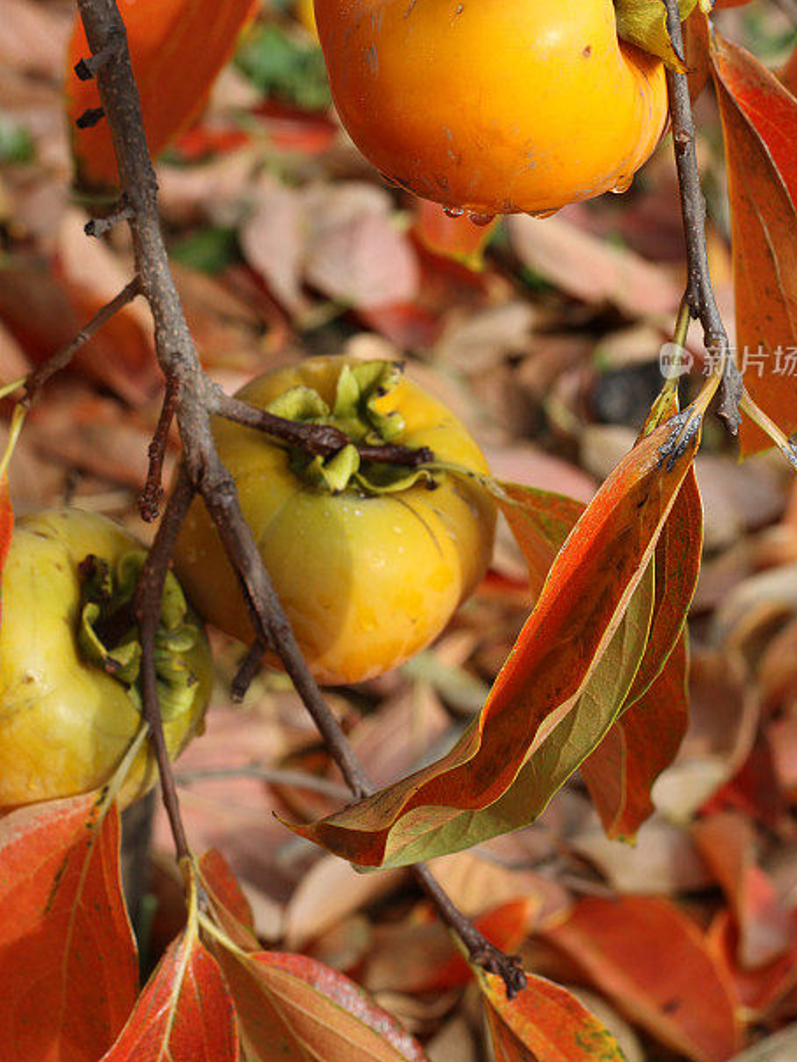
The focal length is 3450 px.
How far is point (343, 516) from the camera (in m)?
0.833
